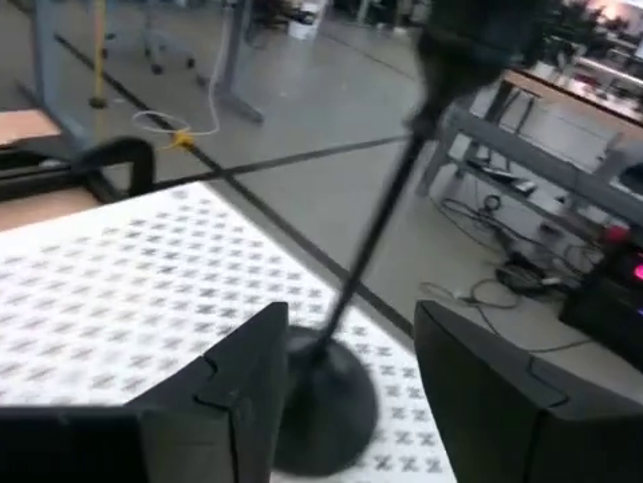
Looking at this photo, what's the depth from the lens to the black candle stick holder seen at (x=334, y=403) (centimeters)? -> about 16 centimeters
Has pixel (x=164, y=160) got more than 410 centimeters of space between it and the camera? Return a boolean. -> false
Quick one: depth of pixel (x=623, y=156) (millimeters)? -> about 2102 millimeters
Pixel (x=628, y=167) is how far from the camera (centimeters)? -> about 207 centimeters
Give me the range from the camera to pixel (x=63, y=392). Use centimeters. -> about 15 centimeters
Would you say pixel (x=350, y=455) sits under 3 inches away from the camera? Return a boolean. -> false
